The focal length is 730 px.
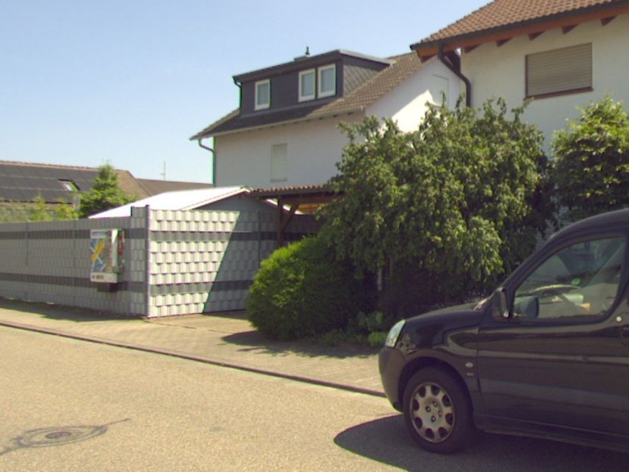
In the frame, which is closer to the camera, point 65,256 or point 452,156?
point 452,156

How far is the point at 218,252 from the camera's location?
613 inches

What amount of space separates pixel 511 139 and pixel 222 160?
21407mm

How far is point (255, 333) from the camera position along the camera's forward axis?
40.5 feet

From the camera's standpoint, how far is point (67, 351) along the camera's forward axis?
11283 millimetres

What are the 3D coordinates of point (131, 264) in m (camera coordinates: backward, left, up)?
(-14.97, 3.43, -0.53)

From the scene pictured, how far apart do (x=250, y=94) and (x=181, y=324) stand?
17.9 m

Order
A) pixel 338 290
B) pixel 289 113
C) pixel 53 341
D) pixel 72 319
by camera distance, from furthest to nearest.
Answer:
pixel 289 113, pixel 72 319, pixel 53 341, pixel 338 290

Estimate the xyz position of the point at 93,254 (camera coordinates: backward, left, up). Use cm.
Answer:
(-1567, 431, -34)

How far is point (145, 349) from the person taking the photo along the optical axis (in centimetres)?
1109

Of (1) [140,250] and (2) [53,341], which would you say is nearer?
(2) [53,341]

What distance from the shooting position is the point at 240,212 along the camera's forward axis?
54.7 feet

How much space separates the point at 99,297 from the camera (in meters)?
16.0

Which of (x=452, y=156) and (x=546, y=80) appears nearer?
(x=452, y=156)

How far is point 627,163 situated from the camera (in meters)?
9.45

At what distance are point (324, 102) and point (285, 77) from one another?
259 centimetres

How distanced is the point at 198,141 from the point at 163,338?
776 inches

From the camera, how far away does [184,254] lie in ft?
49.5

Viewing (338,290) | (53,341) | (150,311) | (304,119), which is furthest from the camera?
(304,119)

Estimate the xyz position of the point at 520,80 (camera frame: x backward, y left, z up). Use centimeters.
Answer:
(-1385, -404, 298)

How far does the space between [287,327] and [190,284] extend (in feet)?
15.8

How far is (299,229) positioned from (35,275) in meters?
6.33

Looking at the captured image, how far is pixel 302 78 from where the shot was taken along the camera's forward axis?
2815cm
